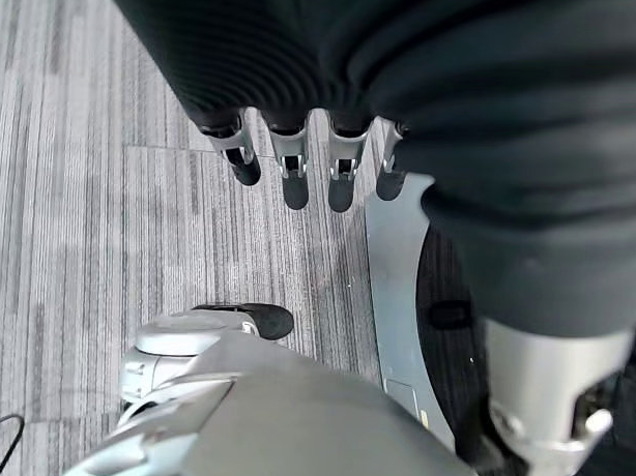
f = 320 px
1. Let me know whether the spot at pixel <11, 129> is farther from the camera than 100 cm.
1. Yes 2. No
2
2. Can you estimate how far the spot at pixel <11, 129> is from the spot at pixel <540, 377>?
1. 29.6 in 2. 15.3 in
1
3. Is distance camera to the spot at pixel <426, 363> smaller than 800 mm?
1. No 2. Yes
2
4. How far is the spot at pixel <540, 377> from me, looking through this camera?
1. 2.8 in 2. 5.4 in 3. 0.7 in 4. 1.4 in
1
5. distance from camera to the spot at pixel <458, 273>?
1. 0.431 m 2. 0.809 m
1
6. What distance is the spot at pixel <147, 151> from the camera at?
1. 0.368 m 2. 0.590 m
2
